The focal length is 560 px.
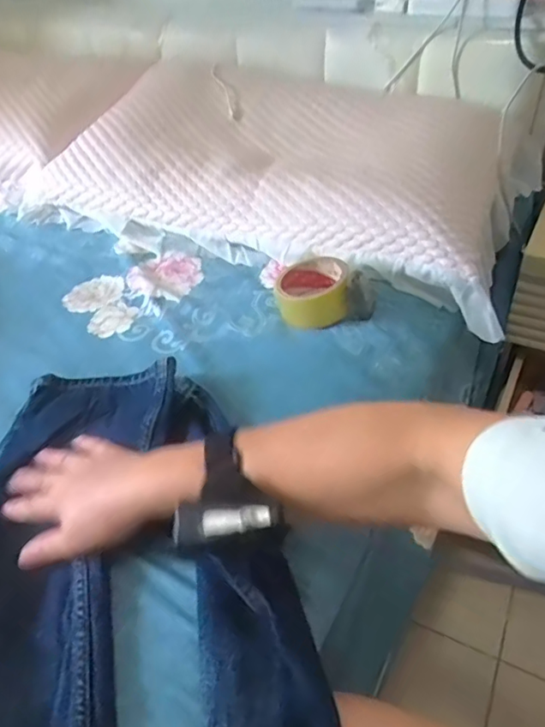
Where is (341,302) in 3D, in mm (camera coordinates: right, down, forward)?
(80, -71, 650)

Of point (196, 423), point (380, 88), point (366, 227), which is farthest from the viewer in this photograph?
point (380, 88)

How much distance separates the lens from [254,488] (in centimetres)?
37.2

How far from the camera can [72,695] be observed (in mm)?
375

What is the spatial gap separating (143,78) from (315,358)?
0.696m

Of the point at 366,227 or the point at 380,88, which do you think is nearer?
the point at 366,227

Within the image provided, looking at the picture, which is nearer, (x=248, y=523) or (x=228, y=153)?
(x=248, y=523)

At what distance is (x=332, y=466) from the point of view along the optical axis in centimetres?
35.2

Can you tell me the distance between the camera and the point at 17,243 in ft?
2.839

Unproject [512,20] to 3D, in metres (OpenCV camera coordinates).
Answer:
(0.376, -0.539, 0.878)

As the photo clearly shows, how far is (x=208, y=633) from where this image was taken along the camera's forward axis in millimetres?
407

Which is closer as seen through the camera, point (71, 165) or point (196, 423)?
point (196, 423)

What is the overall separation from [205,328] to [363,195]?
26.4 cm

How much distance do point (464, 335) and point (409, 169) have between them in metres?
0.220

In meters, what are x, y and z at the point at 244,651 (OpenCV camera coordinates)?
(-0.020, 0.206, 0.399)

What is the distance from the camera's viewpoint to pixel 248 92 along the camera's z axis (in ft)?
3.218

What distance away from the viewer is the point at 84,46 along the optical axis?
1240 millimetres

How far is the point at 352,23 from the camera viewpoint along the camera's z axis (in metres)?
0.991

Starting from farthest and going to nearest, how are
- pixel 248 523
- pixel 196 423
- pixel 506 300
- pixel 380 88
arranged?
pixel 380 88 → pixel 506 300 → pixel 196 423 → pixel 248 523

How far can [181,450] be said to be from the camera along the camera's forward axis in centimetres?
42.8

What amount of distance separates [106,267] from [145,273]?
2.76 inches

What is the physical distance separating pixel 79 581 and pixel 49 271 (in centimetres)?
49.9

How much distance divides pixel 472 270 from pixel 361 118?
0.347 metres
